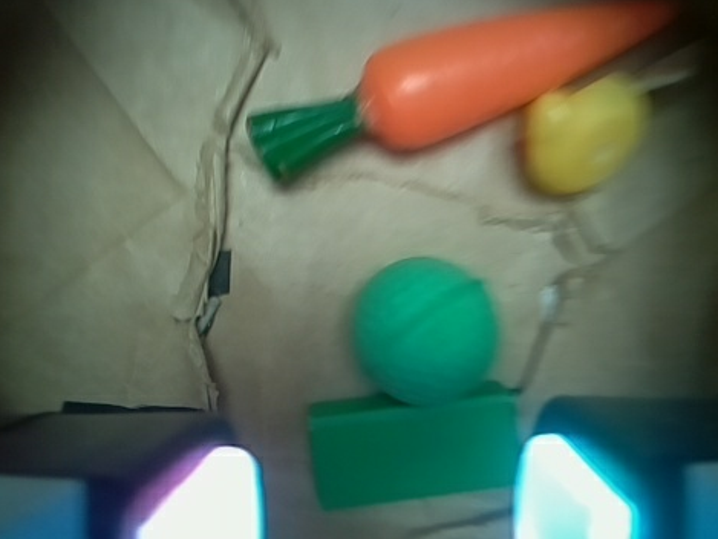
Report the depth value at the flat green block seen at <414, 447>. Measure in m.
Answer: 0.144 m.
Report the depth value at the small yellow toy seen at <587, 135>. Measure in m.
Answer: 0.131 m.
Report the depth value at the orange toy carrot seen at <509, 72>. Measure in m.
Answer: 0.134 m.
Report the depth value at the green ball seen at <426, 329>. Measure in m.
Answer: 0.125 m.
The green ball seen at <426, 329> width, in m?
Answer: 0.039 m.
